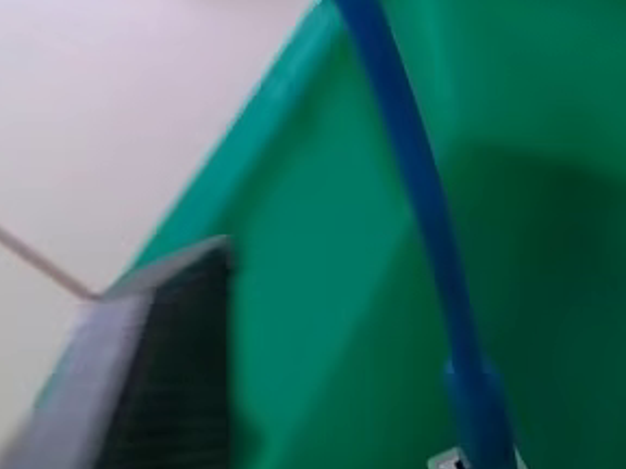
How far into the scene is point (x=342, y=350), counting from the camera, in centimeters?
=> Approximately 21.2 centimeters.
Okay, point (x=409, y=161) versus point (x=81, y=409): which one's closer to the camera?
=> Point (x=81, y=409).
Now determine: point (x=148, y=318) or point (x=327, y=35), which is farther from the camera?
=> Point (x=327, y=35).
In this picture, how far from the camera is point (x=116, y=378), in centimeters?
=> Approximately 7.3 centimeters.
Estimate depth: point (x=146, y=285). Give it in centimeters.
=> Approximately 8.6 centimeters.
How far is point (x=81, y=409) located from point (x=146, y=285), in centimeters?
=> Approximately 1.9 centimeters.
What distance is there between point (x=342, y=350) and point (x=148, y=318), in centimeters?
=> Approximately 13.5 centimeters.
